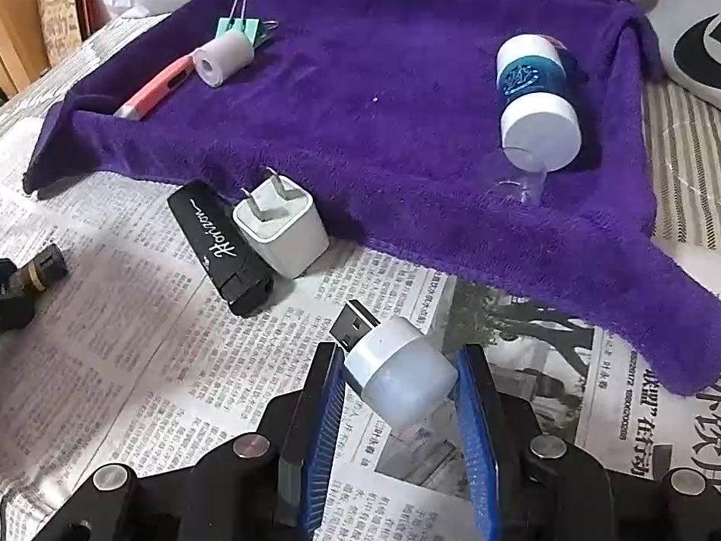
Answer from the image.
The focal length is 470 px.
Question: How far back from the lens is the purple towel @ (391, 115)? Report lengths in cm.
Answer: 24.5

Question: How far back from the lens is the small white USB lamp @ (400, 372)? Report lengths in cm.
Answer: 10.5

Question: Determine the physical width of the small white USB lamp @ (400, 372). Report lengths in cm.
Answer: 2.2

